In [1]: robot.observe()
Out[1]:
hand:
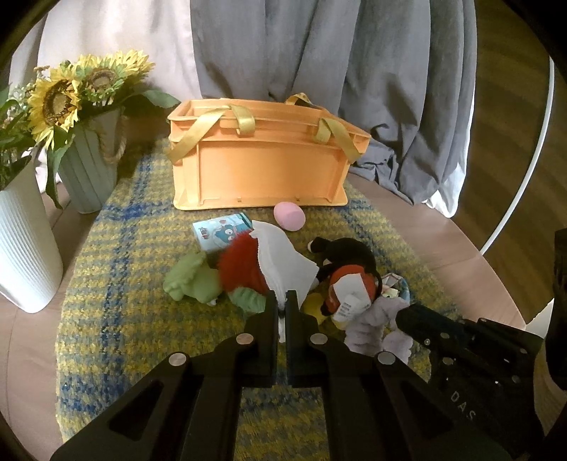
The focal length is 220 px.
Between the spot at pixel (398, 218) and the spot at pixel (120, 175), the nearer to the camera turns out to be the spot at pixel (120, 175).
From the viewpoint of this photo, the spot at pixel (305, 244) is 293 mm away.
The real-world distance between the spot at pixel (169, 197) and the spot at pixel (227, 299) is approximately 212 mm.
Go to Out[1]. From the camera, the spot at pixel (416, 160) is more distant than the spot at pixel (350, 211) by 76 mm.
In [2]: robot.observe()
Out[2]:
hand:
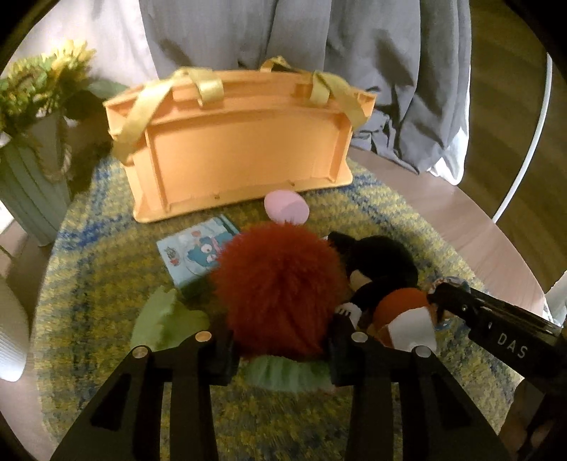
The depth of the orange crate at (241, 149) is 206 mm.
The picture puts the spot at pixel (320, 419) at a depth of 107 mm.
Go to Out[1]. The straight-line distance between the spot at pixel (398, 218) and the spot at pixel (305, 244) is 249 mm.
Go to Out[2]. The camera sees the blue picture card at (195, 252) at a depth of 160 mm.
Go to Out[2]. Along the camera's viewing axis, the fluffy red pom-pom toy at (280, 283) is 84 mm out.
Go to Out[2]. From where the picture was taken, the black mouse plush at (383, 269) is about 143 mm away.
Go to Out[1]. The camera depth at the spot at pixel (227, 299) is 210 mm.
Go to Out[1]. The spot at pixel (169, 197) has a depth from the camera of 318 mm.
